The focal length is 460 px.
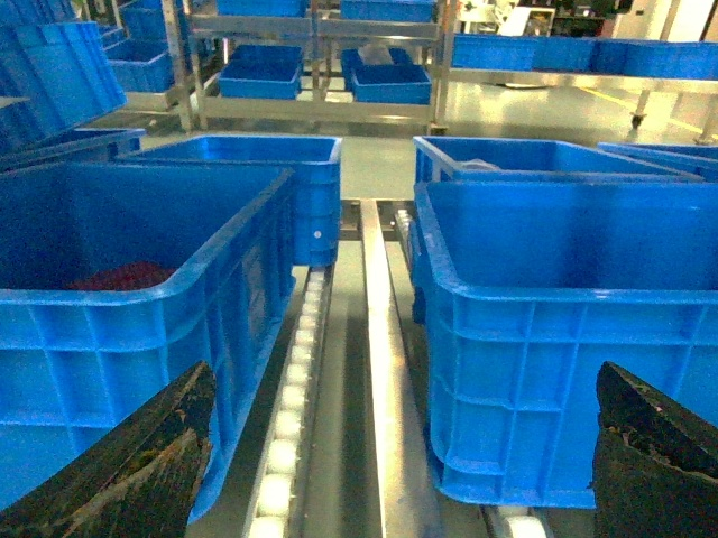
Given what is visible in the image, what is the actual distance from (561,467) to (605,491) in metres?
0.234

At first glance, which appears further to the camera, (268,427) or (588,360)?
(268,427)

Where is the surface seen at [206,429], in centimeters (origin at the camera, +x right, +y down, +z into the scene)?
(-3.1, 2.9, 8.6)

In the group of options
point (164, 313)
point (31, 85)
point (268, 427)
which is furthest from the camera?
point (31, 85)

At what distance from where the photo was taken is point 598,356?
0.837 feet

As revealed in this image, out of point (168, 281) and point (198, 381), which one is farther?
point (168, 281)

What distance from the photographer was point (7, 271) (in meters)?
0.527

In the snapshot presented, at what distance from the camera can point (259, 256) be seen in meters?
0.409

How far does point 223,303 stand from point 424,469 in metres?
0.183

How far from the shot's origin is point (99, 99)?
2.653ft

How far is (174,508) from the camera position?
0.255 feet

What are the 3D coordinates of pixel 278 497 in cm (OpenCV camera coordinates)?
(-6.5, 15.9, 32.8)

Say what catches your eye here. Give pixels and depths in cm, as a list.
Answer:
- narrow roller lane [294, 391]: 43.9 cm

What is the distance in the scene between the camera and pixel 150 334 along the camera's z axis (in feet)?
0.760

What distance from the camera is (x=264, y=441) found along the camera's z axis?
386 mm

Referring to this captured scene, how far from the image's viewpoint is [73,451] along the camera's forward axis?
24.9cm

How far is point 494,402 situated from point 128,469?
0.237 metres

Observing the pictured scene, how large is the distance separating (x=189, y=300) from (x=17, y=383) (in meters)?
0.098
